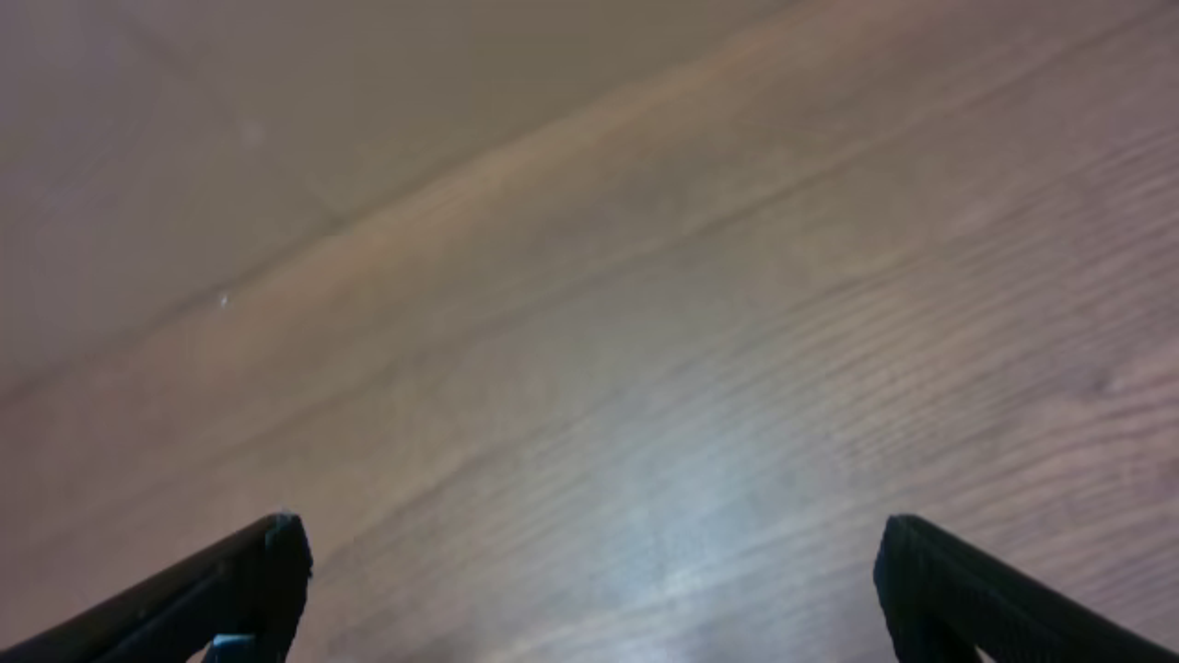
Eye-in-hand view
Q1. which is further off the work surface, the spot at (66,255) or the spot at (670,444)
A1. the spot at (66,255)

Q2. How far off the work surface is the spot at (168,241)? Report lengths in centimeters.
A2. 6.6 cm

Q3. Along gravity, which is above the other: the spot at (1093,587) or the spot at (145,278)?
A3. the spot at (145,278)

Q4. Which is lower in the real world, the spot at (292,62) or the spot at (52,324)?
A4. the spot at (52,324)

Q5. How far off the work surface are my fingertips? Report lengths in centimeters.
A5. 27.9 cm

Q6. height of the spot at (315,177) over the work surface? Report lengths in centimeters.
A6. 5.3 cm

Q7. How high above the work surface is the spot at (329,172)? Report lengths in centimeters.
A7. 5.0 cm

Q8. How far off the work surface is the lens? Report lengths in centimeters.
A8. 37.6 cm

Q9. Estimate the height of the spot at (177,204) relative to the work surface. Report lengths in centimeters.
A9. 9.0 cm

